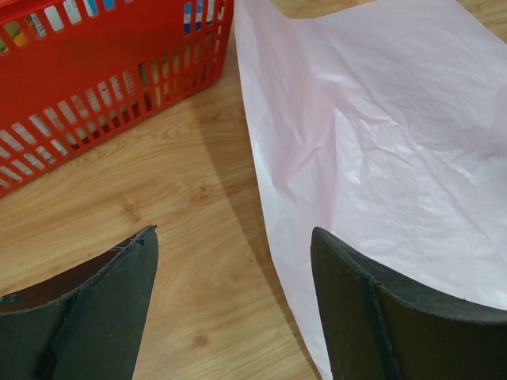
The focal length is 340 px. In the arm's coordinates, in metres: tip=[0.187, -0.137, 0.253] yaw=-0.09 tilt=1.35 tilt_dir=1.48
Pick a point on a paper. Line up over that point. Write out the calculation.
Paper: at (406, 118)
Going straight down, the gripper lands at: (228, 310)
Error right in the picture ≈ 0.248 m
Error up in the picture ≈ 0.264 m
Picture right, in the arm's axes = (cos(yaw), sin(yaw)) = (cos(-0.09), sin(-0.09)) = (0.996, -0.090)
Picture up, in the arm's axes = (-sin(yaw), cos(yaw)) = (0.090, 0.996)
Move = error right · picture right + error up · picture up = 0.248 · (0.996, -0.090) + 0.264 · (0.090, 0.996) = (0.271, 0.241) m
Goal = tip + move = (0.187, -0.137) + (0.271, 0.241) = (0.458, 0.104) m
Length of the move = √(0.271² + 0.241²) = 0.363 m
Lined up to begin with (within 0.02 m)? 0.363 ≥ 0.02, so no
